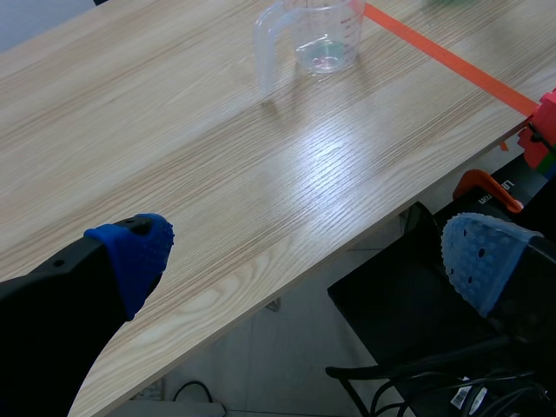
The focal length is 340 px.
The orange clamp near column 486, row 187 appears at a camera distance of 0.519 metres.
The distance between the lens and pixel column 6, row 277 is 0.336 metres.
Between pixel column 6, row 277 and the orange clamp near column 486, row 187, the distance is 0.625 metres.
From where the picture was taken, pixel column 421, row 129 is about 0.335 metres away.
The image puts pixel column 203, row 274 at a depth of 0.302 metres.
